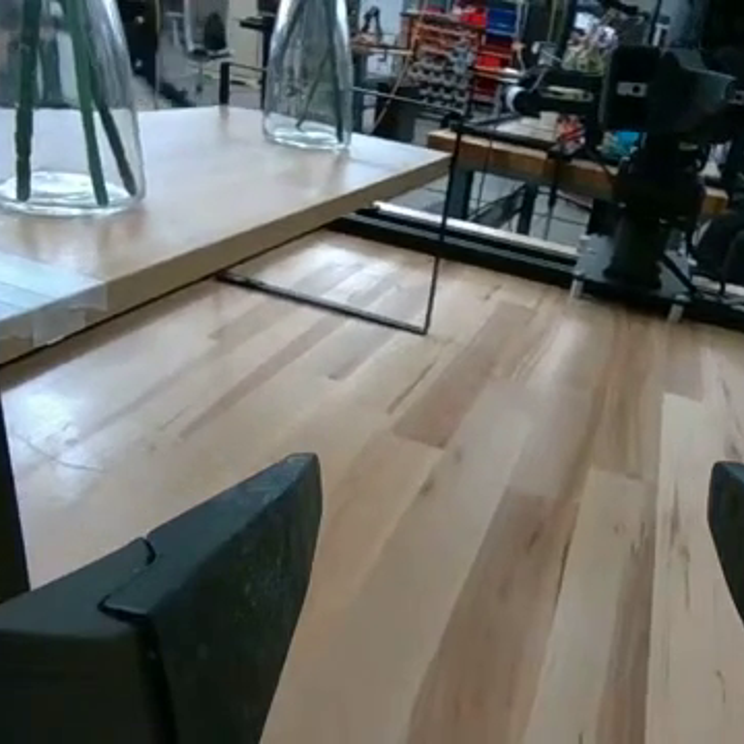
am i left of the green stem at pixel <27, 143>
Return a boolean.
False
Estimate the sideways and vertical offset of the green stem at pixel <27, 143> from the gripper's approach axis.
Left 6.5 inches, up 2.1 inches
